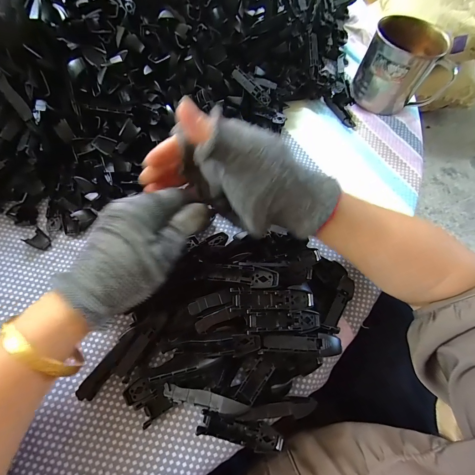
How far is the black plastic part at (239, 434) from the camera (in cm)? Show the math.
Endpoints: (202, 420), (283, 443)
Actual span ≈ 6.8 cm
Span in pixels = √((283 − 202)² + (443 − 420)²) = 84 px
Focal length ≈ 270 px
Distance = focal length × actual span ÷ span in pixels = 270 × 6.8 ÷ 84 = 21.9 cm
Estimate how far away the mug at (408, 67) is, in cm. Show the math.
Endpoints: (356, 71), (458, 70)
Actual span ≈ 14.2 cm
Span in pixels = √((458 − 356)² + (71 − 70)²) = 102 px
Distance = focal length × actual span ÷ span in pixels = 270 × 14.2 ÷ 102 = 37.6 cm
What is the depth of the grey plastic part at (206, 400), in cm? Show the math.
Endpoints: (163, 389), (248, 410)
Actual span ≈ 6.5 cm
Span in pixels = √((248 − 163)² + (410 − 389)²) = 88 px
Distance = focal length × actual span ÷ span in pixels = 270 × 6.5 ÷ 88 = 19.9 cm
